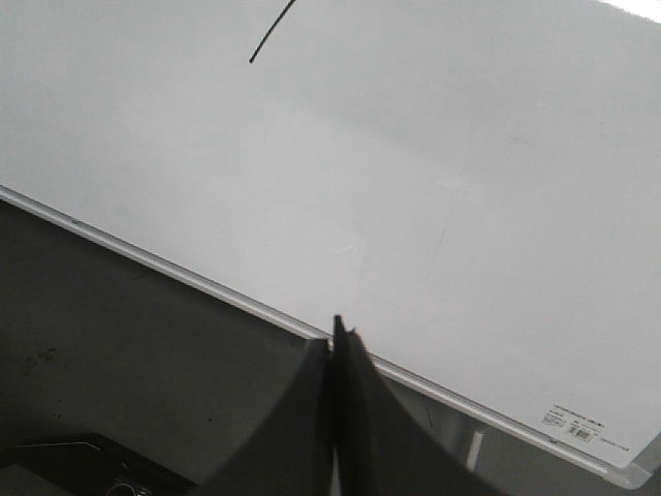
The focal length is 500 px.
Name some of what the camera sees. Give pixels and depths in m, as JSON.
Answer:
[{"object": "small label", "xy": [573, 423], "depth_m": 0.468}, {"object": "dark floor", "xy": [124, 351], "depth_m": 0.987}]

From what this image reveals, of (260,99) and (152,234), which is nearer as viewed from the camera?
(260,99)

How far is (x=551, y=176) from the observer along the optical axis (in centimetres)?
37.4

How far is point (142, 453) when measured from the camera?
95.1cm

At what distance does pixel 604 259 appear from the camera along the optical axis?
39.2 centimetres

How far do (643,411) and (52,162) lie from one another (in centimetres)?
59.1

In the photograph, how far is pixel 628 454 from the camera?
1.534 feet

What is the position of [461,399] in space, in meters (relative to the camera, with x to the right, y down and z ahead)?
(0.123, 0.158, 0.494)

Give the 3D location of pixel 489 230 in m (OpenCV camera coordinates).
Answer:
(0.124, -0.005, 0.406)

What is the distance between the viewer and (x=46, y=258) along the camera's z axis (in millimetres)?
998

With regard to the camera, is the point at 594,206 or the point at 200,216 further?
the point at 200,216

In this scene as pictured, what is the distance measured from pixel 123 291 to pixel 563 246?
2.814 ft

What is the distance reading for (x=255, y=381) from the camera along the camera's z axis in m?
1.007

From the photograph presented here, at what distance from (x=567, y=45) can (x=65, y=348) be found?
98.5cm

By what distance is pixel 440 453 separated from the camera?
2.75 inches

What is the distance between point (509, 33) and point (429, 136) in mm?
88

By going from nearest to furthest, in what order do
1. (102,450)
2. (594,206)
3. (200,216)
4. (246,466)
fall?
(246,466)
(594,206)
(200,216)
(102,450)

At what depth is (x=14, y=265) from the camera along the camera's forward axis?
0.991 meters
